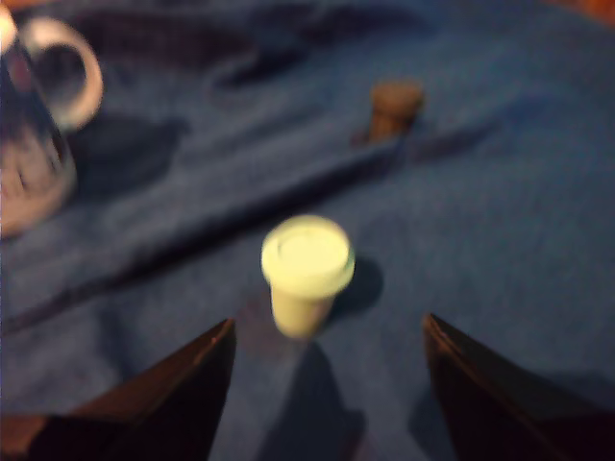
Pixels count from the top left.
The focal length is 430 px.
- farther target (the surface at x=83, y=442, the mug): The mug
- the can observed depth: Not in this picture
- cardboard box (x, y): Cardboard box not visible
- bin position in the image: No bin visible
- brown capsule (x, y): x=395, y=107
- point-to-point distance the surface at x=265, y=376–the green capsule at pixel x=307, y=270: 4.8 cm
- deeper of the surface at x=501, y=280 and the surface at x=155, y=182: The surface at x=155, y=182
- the surface at x=495, y=397 distance to camera: 8.3 cm
